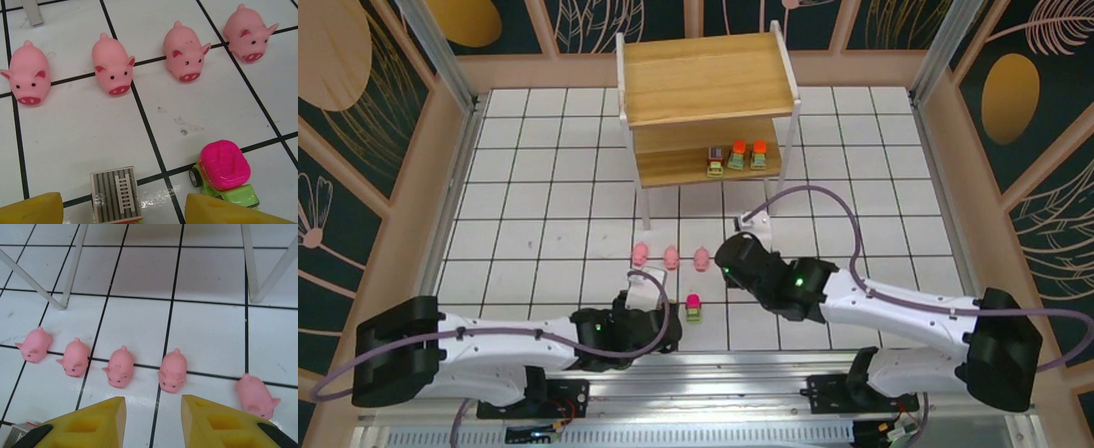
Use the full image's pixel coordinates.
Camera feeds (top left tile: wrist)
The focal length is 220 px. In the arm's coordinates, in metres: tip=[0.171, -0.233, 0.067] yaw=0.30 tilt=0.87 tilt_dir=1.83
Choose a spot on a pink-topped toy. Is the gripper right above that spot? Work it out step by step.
Pink-topped toy: pixel (223, 168)
Spot straight below the gripper: (121, 206)
Offset right in the image ≈ 0.061 m
Offset up in the image ≈ 0.022 m
Image right, in the arm's axes = (cos(yaw), sin(yaw)) = (cos(0.30), sin(0.30)) = (0.955, 0.296)
Image up, in the arm's axes = (-sin(yaw), cos(yaw)) = (-0.296, 0.955)
Move = offset right × image right + offset up × image up = 0.061 × (0.955, 0.296) + 0.022 × (-0.296, 0.955) = (0.052, 0.039) m
New position = tip + move = (0.171, -0.233) + (0.052, 0.039) = (0.223, -0.194) m
Length of the move = √(0.052² + 0.039²) = 0.065 m
Lined up (within 0.02 m)? 0.065 ≥ 0.02, so no
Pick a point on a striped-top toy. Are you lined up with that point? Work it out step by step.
Striped-top toy: pixel (115, 196)
Spot straight below the gripper: (121, 206)
Offset right in the image ≈ -0.004 m
Offset up in the image ≈ 0.005 m
Image right, in the arm's axes = (cos(yaw), sin(yaw)) = (cos(0.30), sin(0.30)) = (0.955, 0.296)
Image up, in the arm's axes = (-sin(yaw), cos(yaw)) = (-0.296, 0.955)
Move = offset right × image right + offset up × image up = -0.004 × (0.955, 0.296) + 0.005 × (-0.296, 0.955) = (-0.005, 0.004) m
New position = tip + move = (0.171, -0.233) + (-0.005, 0.004) = (0.166, -0.229) m
Length of the move = √((-0.005)² + 0.004²) = 0.006 m
Lined up (within 0.02 m)? 0.006 < 0.02, so yes
